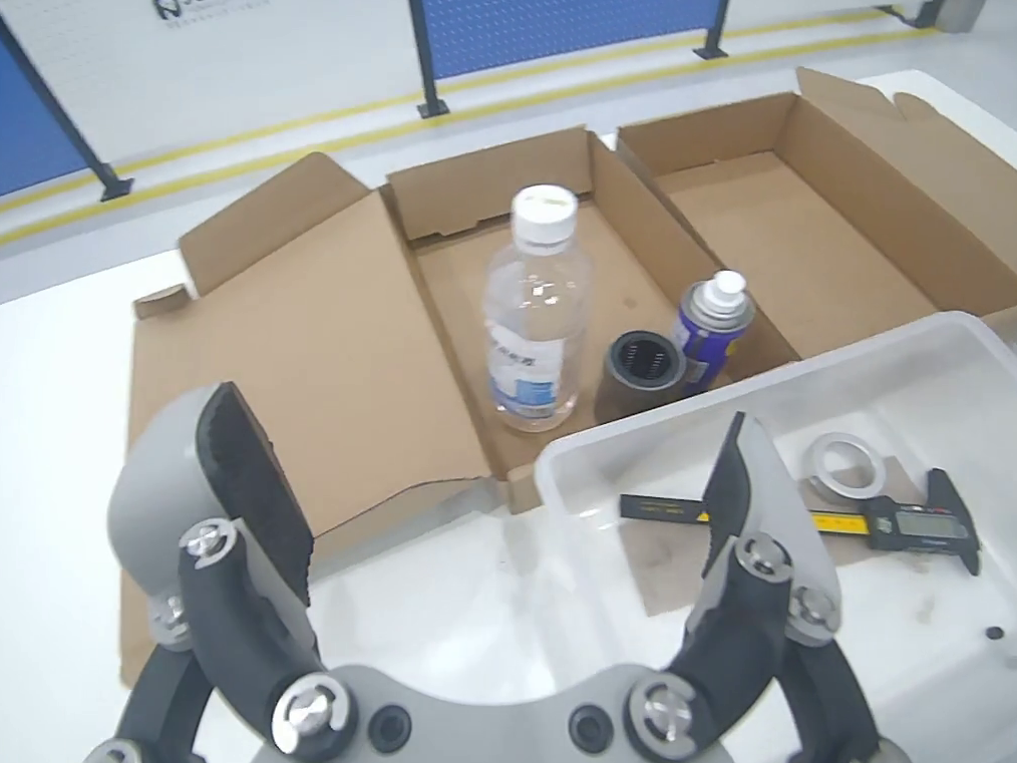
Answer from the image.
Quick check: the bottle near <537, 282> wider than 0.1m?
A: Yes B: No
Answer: B: No
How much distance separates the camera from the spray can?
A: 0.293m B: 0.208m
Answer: A: 0.293m
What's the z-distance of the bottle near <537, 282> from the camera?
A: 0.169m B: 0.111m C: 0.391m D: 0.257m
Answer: D: 0.257m
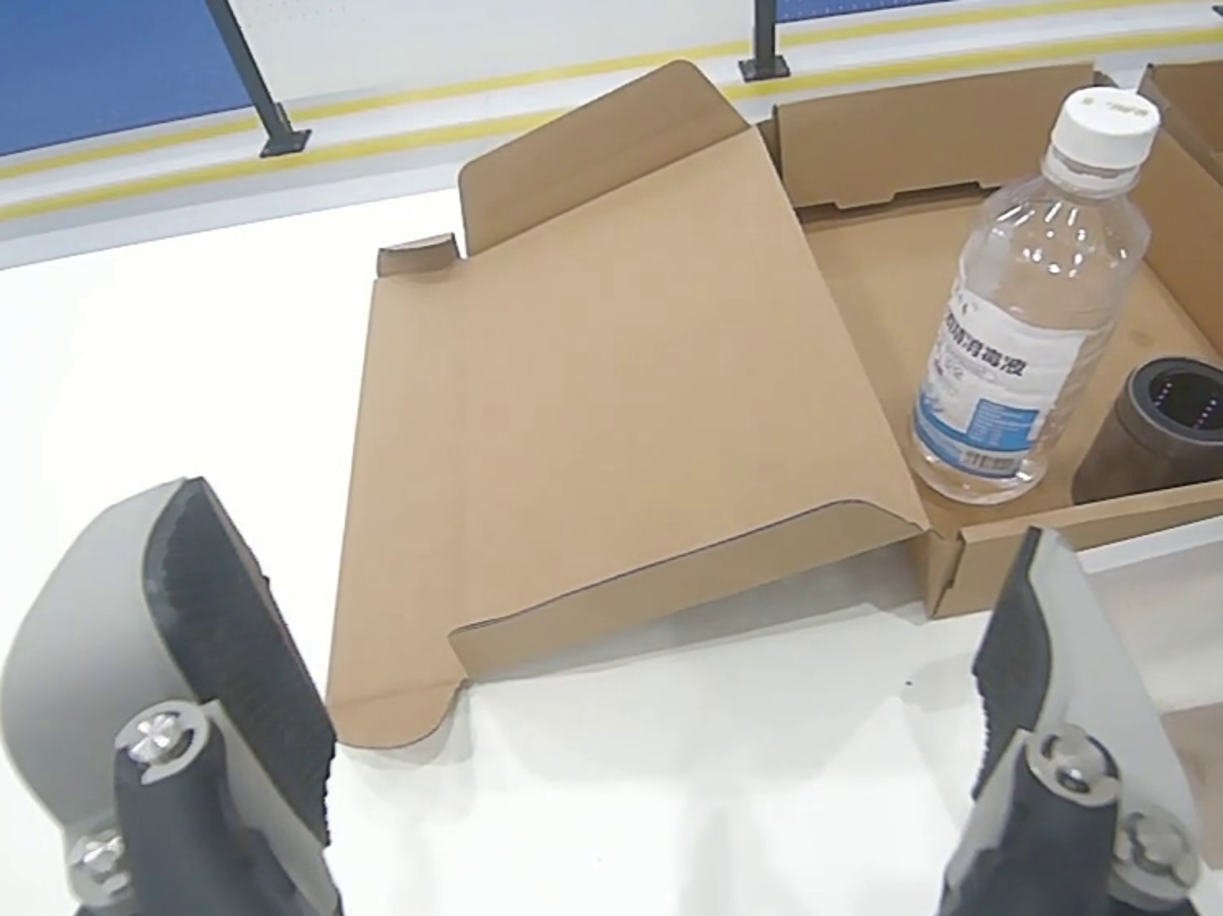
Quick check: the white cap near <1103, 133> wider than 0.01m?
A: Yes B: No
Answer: A: Yes
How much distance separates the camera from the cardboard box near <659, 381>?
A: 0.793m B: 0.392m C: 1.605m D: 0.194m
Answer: B: 0.392m
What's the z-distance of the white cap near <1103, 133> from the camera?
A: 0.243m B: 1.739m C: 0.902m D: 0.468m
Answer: A: 0.243m
